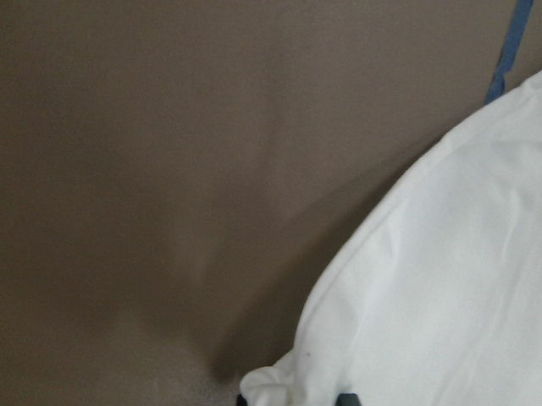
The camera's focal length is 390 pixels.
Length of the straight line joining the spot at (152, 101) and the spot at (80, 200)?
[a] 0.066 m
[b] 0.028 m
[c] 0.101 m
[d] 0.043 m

[d] 0.043 m

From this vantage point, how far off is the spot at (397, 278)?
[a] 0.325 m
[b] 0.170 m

[b] 0.170 m

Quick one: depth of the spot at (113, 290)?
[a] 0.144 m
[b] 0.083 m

[a] 0.144 m

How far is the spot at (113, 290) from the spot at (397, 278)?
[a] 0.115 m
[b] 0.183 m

[a] 0.115 m

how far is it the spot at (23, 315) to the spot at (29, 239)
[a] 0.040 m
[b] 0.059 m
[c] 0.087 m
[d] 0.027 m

[d] 0.027 m

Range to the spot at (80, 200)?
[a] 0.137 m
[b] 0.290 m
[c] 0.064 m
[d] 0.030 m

[a] 0.137 m

